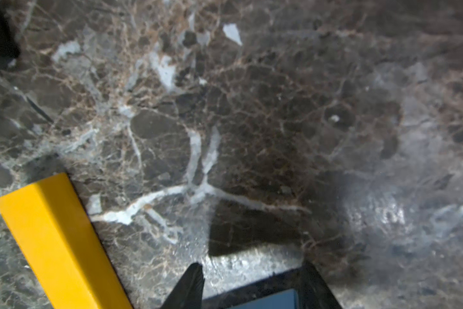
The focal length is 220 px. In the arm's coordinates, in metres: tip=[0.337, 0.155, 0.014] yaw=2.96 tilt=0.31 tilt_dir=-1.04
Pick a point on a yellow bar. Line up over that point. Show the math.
Yellow bar: pixel (46, 218)
Spot straight below the gripper: (251, 262)
Error right in the image ~ -0.089 m
Error up in the image ~ 0.019 m
Image right, in the arm's axes = (cos(yaw), sin(yaw)) = (cos(2.96), sin(2.96)) = (-0.984, 0.181)
Image up, in the arm's axes = (-sin(yaw), cos(yaw)) = (-0.181, -0.984)
Move = error right * image right + error up * image up = -0.089 * (-0.984, 0.181) + 0.019 * (-0.181, -0.984) = (0.084, -0.035) m
Target = tip + move = (0.337, 0.155) + (0.084, -0.035) = (0.421, 0.120) m
Length of the move = sqrt(0.084**2 + (-0.035)**2) = 0.091 m
Lined up to begin with (within 0.02 m)? 0.091 >= 0.02, so no
